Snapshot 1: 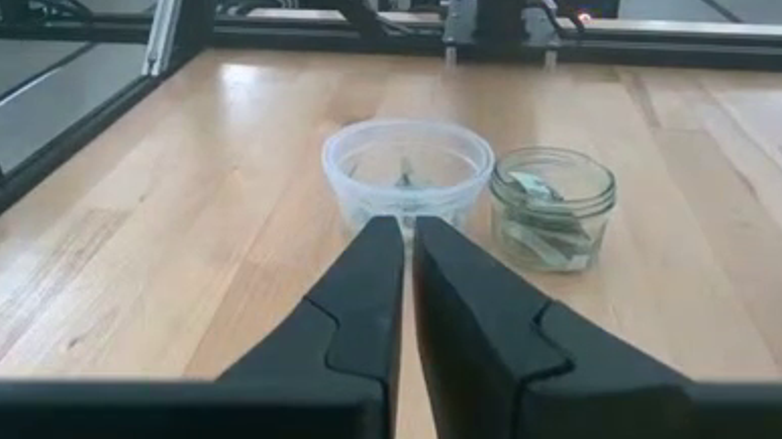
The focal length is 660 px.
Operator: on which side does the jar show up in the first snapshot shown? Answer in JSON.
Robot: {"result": "right"}
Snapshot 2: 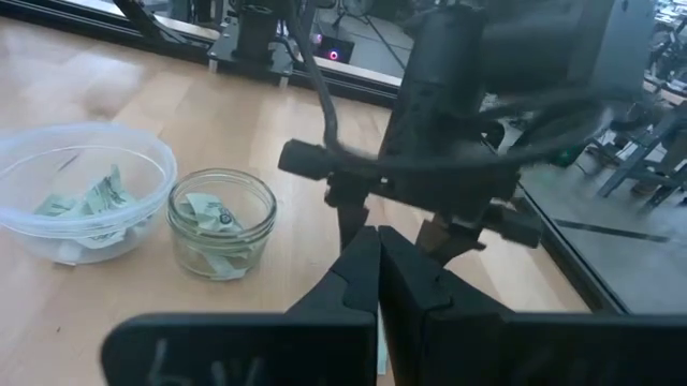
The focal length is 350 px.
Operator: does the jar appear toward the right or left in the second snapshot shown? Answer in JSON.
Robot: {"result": "left"}
